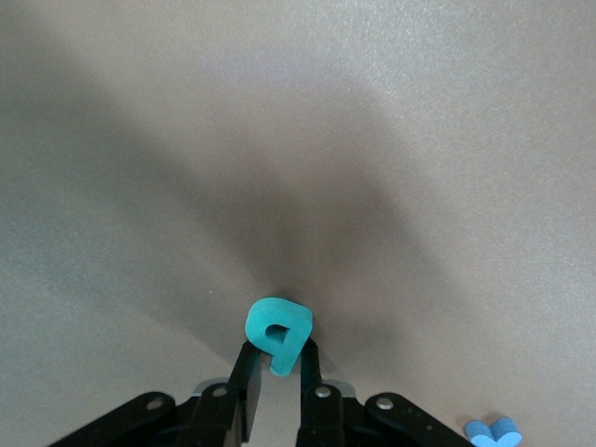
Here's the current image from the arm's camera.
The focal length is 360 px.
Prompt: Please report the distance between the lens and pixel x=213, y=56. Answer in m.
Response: Estimated at 0.113 meters.

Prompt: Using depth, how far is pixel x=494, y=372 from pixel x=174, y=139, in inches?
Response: Around 6.3 inches.

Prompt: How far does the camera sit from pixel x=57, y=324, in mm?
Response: 153 millimeters from the camera.

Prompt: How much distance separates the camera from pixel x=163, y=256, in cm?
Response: It's 14.0 centimeters away.

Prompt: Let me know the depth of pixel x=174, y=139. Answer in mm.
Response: Its depth is about 123 millimeters.

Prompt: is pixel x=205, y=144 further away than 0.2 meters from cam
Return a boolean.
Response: False

